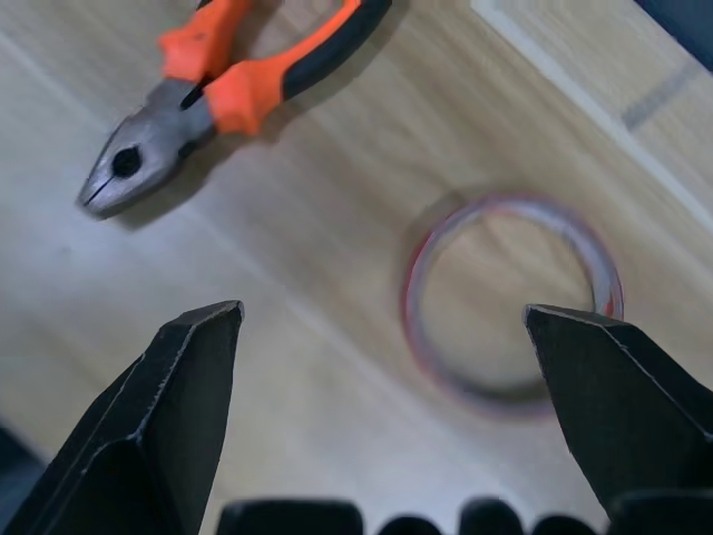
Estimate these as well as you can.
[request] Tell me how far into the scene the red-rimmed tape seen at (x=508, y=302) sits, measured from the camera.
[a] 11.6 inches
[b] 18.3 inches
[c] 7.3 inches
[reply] c
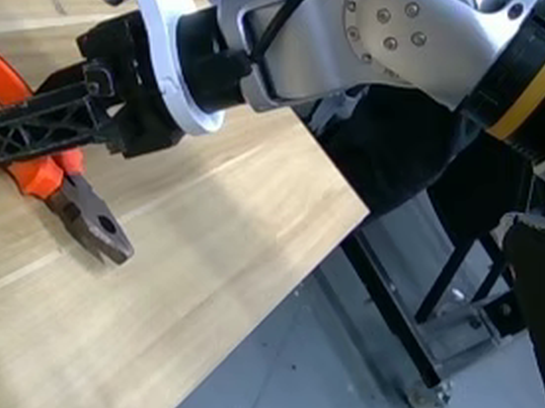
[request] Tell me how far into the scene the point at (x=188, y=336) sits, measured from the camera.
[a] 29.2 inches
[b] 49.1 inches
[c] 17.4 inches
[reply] c
